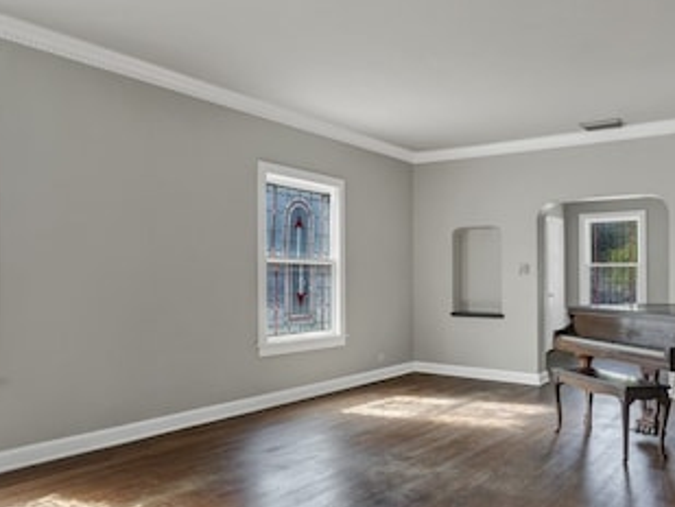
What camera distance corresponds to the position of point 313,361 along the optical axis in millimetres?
6428

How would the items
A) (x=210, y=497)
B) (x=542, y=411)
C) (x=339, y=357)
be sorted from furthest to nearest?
(x=339, y=357)
(x=542, y=411)
(x=210, y=497)

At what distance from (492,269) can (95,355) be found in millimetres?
4821

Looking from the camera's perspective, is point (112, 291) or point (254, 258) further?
point (254, 258)

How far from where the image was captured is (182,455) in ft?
14.4

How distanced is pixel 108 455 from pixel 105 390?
46 centimetres

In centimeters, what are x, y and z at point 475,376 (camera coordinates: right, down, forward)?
(161, 143, 742)

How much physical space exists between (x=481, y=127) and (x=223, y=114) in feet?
8.51

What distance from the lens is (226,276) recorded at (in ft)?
18.2

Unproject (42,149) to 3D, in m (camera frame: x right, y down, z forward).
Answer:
(-1.87, -0.66, 4.36)

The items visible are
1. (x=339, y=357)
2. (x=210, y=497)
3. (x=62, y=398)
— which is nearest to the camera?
(x=210, y=497)

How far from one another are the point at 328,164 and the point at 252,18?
2802 mm

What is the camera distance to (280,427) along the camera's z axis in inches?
203

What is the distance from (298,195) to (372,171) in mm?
1182

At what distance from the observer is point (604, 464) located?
3.98 meters

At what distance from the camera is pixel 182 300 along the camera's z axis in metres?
5.18

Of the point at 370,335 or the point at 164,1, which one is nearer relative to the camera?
the point at 164,1

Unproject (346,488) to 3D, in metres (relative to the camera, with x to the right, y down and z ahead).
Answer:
(0.06, 1.34, 3.68)

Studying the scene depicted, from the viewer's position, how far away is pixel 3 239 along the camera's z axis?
414 cm

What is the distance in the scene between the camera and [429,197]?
7839 millimetres

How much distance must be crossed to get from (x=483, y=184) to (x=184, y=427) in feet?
13.9

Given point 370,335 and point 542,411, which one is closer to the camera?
point 542,411

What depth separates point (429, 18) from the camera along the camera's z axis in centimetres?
390
